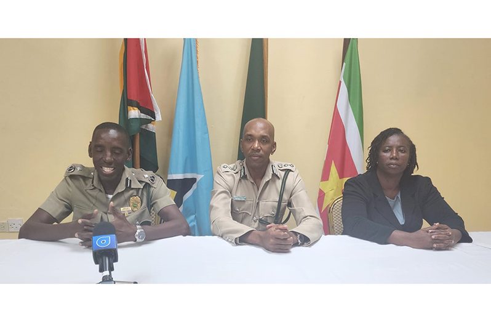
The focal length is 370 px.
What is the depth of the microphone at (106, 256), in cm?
108.7
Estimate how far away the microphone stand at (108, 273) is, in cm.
109.4
